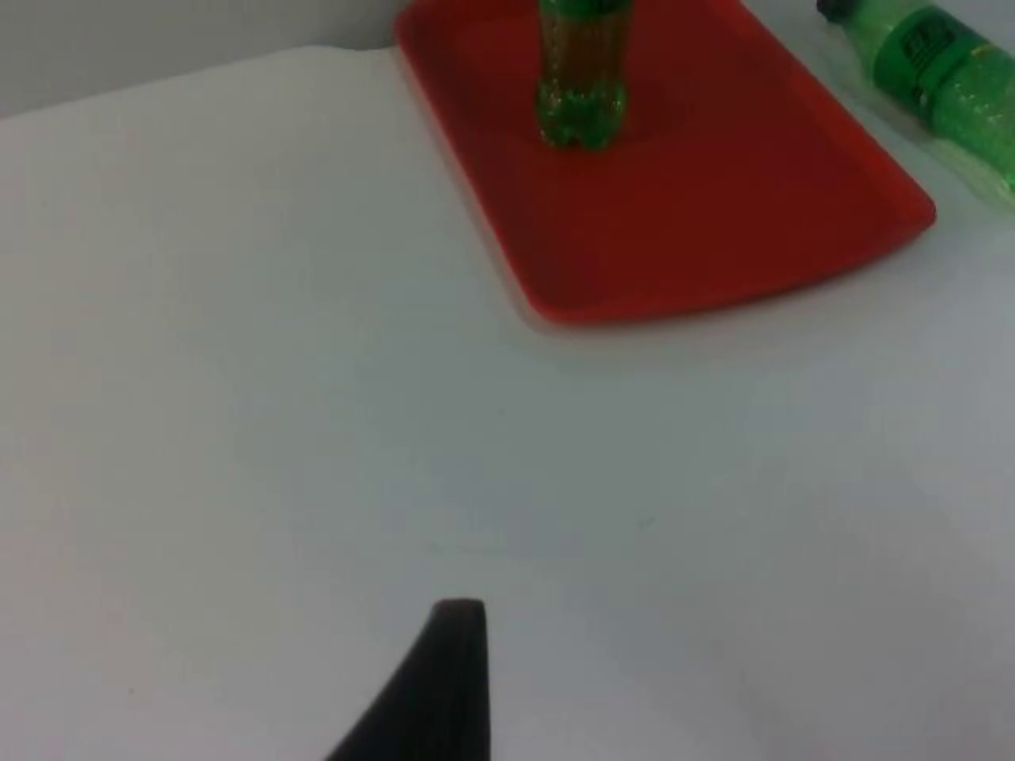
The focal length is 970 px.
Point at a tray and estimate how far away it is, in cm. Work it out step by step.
Position in the image: (712, 205)
Opposite edges: (459, 162), (895, 162)
Size in pixels = 895 − 459 = 436 px
Actual size ≈ 27.4 cm
Distance = focal length × actual size ÷ size in pixels = 970 × 27.4 ÷ 436 = 61.0 cm
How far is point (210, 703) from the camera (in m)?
0.405
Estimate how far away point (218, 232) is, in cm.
59.4
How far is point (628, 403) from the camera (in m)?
0.508
